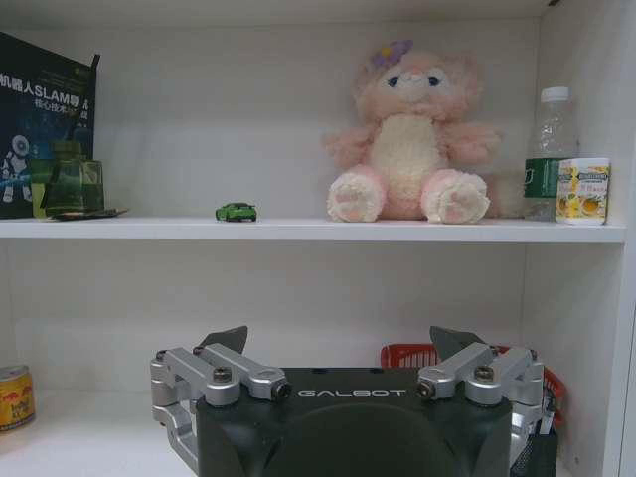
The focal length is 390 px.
By how much does the camera's distance to pixel x=337, y=89 exceed its distance to pixel x=418, y=164 (inches)? Reply in plain English.

It's 5.2 inches farther away.

By how much does the camera's distance to pixel x=41, y=62 exceed its distance to pixel x=613, y=175 (inches)? Reply in plain English.

It's 5.2 inches farther away.

By how much does the camera's distance to pixel x=220, y=188 exceed its distance to the tiny green toy car seen at x=237, y=211 (inches)? Reply in plain English.

It's 7.8 inches farther away.

Which one is more distant from the lens: pixel x=404, y=55 or pixel x=119, y=164? Reply in plain English.

Pixel x=119, y=164 is the more distant one.

Depth estimate for the pink plush seen at x=407, y=148, please. Measure in inches. Reply in plain English.

About 21.3 inches.

How far would I have to move to get from the pink plush seen at x=407, y=148 to the tiny green toy car seen at x=237, y=211 in a straight line (inches)? Reply in plain English.

It comes to 9.8 inches.

